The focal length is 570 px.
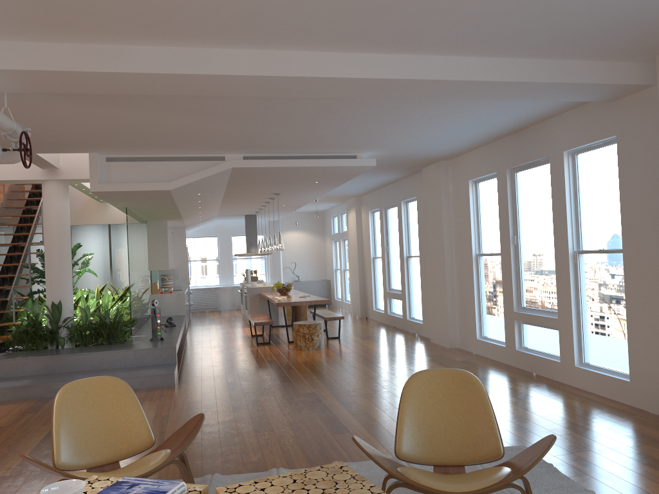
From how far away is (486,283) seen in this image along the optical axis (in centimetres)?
746

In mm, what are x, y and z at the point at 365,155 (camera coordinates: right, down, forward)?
(477, -1204, 7494)

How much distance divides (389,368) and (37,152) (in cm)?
476

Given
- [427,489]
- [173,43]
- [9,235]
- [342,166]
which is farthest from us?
[9,235]

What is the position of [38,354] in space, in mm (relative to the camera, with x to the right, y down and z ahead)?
(-3541, 1314, 6955)

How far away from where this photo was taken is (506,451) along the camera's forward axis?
12.9 feet

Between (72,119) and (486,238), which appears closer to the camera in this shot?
(72,119)

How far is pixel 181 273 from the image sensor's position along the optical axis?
13.8 metres

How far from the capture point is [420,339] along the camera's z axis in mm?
9188

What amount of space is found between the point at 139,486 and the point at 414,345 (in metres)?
6.75

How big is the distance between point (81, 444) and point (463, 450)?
2101 millimetres

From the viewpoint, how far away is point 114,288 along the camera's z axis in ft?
36.8

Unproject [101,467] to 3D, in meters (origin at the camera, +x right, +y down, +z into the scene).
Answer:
(-1.29, 1.25, 3.23)

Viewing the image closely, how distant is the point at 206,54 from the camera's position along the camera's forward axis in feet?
12.2

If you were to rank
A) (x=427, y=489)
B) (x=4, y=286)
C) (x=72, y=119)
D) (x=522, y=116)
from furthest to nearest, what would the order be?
(x=4, y=286) → (x=522, y=116) → (x=72, y=119) → (x=427, y=489)

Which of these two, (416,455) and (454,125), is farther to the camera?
(454,125)

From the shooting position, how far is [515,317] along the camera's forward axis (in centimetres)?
665

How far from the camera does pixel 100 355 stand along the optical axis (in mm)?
6946

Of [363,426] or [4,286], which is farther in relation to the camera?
[4,286]

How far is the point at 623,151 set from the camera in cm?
486

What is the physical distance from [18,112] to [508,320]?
18.1ft

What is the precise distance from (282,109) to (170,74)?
144cm

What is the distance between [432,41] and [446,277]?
16.0ft
